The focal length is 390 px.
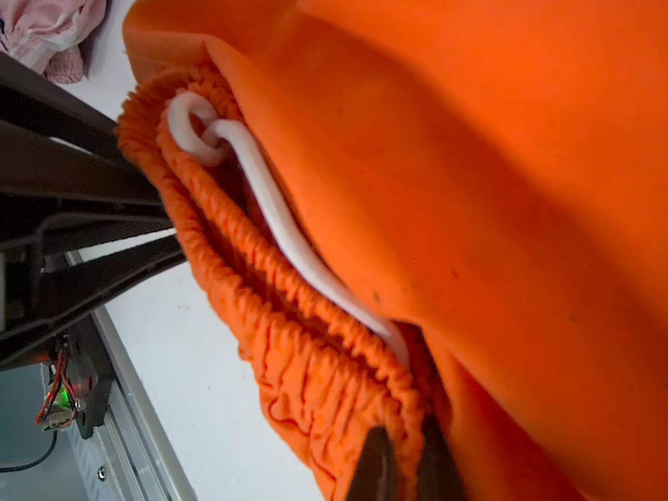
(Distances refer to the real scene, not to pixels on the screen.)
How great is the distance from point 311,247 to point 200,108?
5.0cm

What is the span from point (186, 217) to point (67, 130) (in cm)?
5.8

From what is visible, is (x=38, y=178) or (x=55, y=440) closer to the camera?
(x=38, y=178)

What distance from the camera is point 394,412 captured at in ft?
0.24

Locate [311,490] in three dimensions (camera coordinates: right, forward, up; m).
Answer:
(-0.007, 0.165, -0.089)

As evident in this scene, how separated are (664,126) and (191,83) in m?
0.12

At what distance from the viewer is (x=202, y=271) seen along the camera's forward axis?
102 mm

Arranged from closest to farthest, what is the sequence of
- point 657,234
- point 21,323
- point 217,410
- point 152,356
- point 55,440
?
point 657,234 → point 21,323 → point 217,410 → point 152,356 → point 55,440

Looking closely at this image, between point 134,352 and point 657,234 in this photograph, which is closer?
point 657,234

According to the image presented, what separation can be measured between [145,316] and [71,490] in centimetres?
23.4

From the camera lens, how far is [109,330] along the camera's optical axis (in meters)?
0.31

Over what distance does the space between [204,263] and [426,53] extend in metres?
0.07

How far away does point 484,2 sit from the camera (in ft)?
0.28

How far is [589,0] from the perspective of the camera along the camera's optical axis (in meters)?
0.07

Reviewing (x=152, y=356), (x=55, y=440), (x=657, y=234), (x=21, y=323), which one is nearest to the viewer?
(x=657, y=234)

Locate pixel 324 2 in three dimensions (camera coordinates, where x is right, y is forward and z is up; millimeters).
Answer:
(-2, 115, 69)

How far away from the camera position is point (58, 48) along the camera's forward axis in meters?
0.30

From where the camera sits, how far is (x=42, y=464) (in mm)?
466

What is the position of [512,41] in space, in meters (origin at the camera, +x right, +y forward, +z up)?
(0.041, 0.081, 0.044)

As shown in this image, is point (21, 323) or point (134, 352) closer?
point (21, 323)

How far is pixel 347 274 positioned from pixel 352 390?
0.02 metres

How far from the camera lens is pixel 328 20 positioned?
0.12m

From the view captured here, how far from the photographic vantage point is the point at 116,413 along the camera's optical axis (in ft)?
1.02
